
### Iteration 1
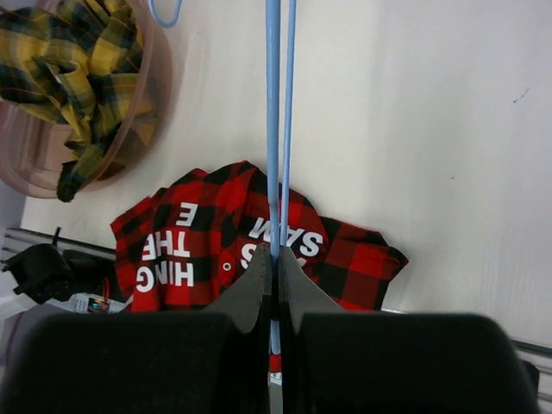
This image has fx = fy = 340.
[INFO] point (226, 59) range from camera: 600 mm
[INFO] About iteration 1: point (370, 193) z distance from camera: 482 mm

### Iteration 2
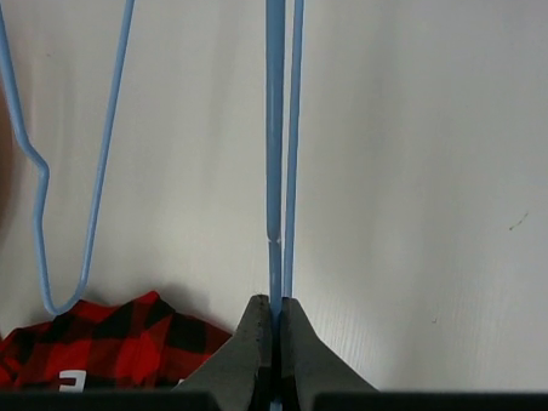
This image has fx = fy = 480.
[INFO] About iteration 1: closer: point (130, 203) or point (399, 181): point (399, 181)
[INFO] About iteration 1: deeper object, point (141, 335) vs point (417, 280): point (417, 280)
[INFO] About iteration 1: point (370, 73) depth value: 501 mm
